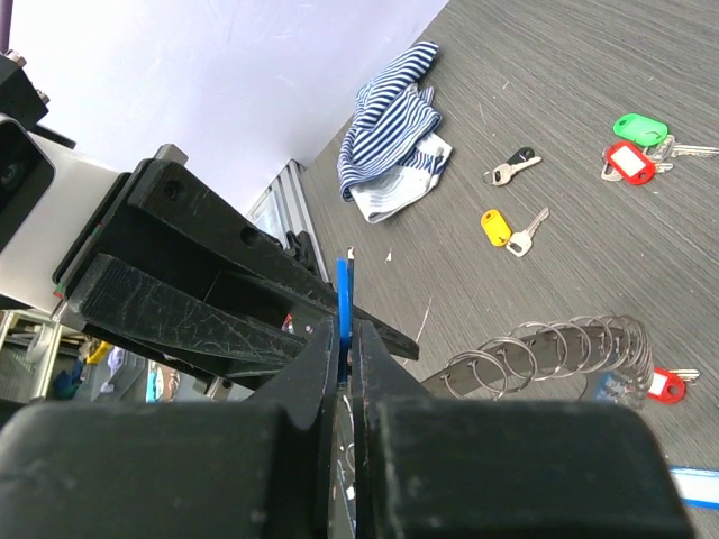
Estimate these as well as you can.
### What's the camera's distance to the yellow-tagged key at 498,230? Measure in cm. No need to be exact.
Roughly 45 centimetres from the viewpoint.

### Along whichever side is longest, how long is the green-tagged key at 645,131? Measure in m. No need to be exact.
That's around 0.05 metres.

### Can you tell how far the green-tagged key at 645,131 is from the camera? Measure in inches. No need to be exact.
Maybe 15 inches.

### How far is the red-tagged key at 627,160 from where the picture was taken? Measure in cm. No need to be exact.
The depth is 37 centimetres.

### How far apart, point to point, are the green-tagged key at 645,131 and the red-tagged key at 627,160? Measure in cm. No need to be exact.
They're about 3 centimetres apart.

